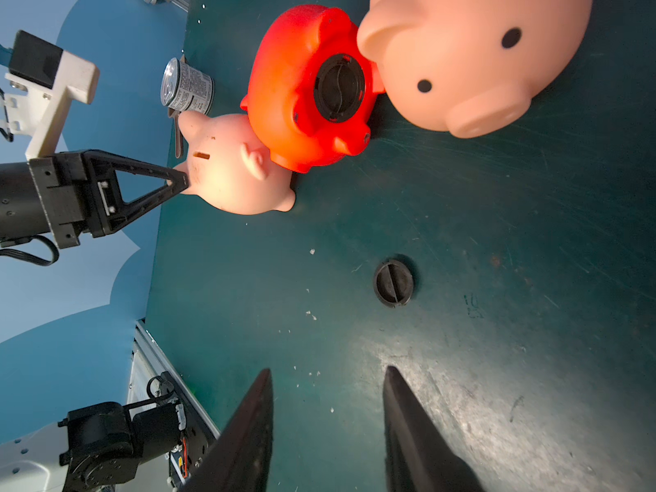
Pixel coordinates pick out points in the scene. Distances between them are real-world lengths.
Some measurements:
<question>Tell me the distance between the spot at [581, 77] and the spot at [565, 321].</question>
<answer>Straight line: 13.3 cm.</answer>
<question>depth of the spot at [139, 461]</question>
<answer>The camera is 38.4 cm from the spot at [139, 461].</answer>
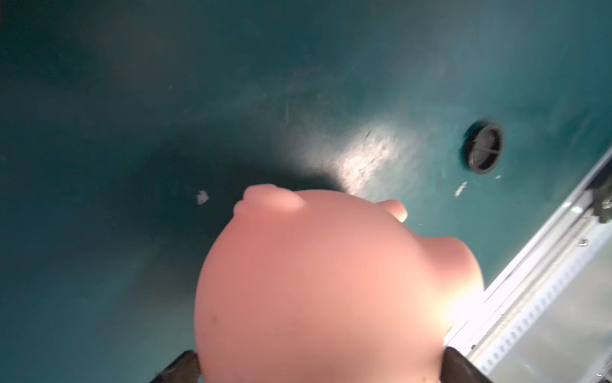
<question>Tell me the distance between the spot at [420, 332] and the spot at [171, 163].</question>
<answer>Straight line: 12.3 cm.</answer>
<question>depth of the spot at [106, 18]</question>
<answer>The camera is 10.1 cm from the spot at [106, 18].</answer>
